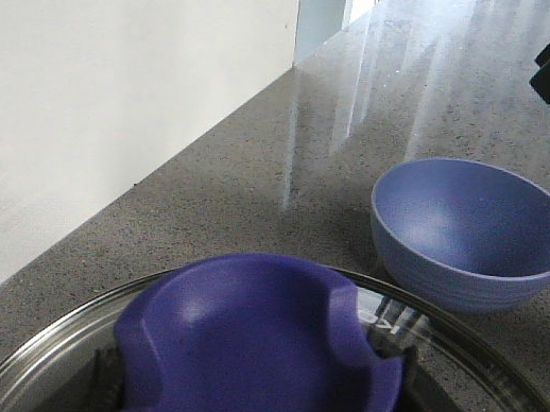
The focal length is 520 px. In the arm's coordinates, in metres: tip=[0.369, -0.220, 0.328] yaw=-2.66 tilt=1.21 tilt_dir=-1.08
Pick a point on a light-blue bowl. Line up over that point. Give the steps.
Light-blue bowl: at (469, 236)
Spot straight below the gripper: (248, 382)
Offset right in the picture: about 0.196 m
Offset up in the picture: about 0.280 m
Picture right, in the arm's axes = (cos(yaw), sin(yaw)) = (cos(-2.66), sin(-2.66)) = (-0.886, -0.463)
Picture up, in the arm's axes = (-sin(yaw), cos(yaw)) = (0.463, -0.886)
Move = offset right * picture right + offset up * picture up = 0.196 * (-0.886, -0.463) + 0.280 * (0.463, -0.886) = (-0.044, -0.339) m
New position = tip + move = (0.369, -0.220) + (-0.044, -0.339) = (0.325, -0.559) m
Length of the move = sqrt((-0.044)^2 + (-0.339)^2) = 0.342 m
Lined up before moving (within 0.02 m)? 0.342 >= 0.02, so no
